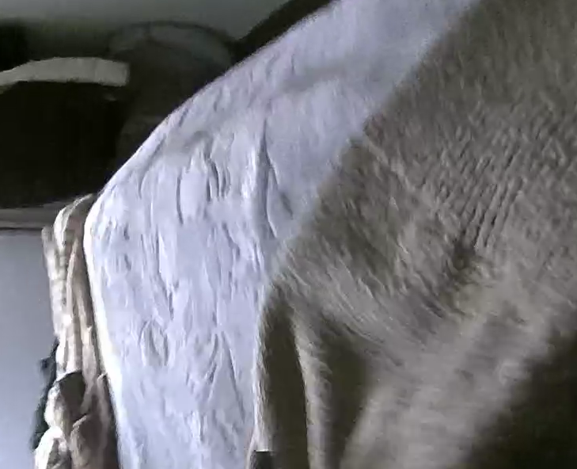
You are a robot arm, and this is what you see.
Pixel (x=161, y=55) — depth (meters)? 1.33 metres
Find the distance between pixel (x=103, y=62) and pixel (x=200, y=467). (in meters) 1.40 metres
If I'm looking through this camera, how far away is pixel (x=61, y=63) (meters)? 1.33 metres
